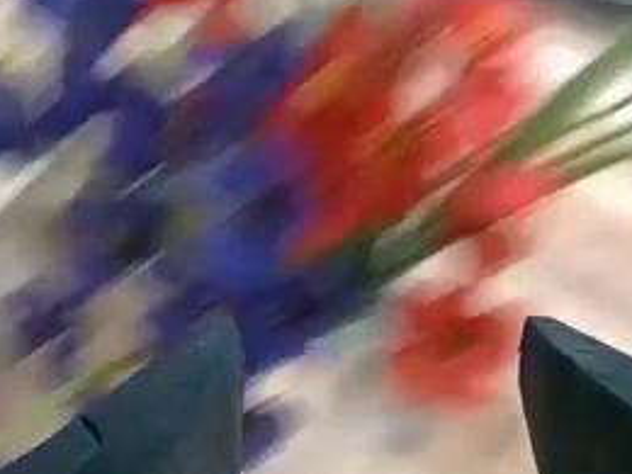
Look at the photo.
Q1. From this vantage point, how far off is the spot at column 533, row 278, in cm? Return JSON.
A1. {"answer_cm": 44.1}

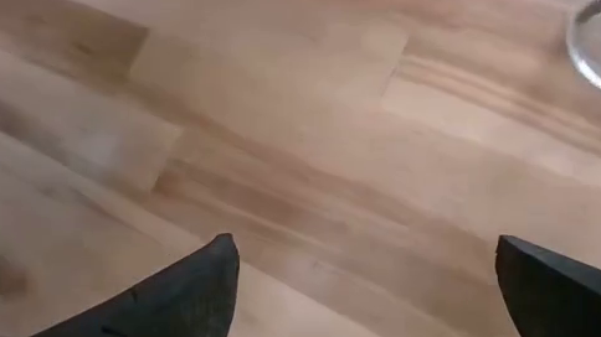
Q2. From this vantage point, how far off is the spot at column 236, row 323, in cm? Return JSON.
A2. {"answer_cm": 17.8}

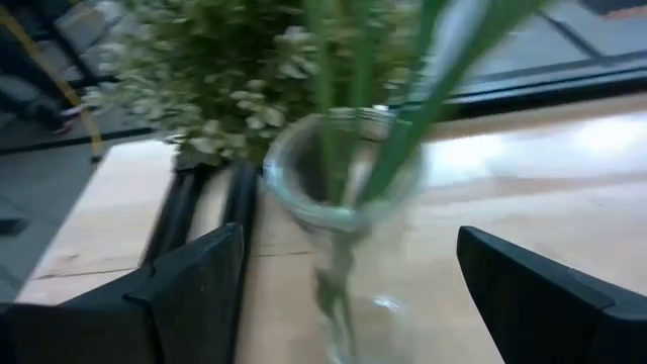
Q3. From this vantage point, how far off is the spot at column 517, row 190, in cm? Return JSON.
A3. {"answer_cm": 24.6}

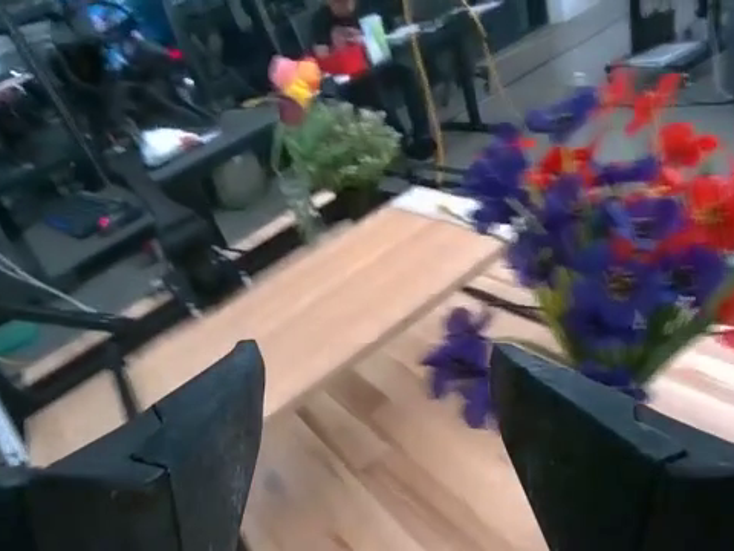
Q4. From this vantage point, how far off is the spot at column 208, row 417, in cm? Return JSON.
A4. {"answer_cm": 7.0}

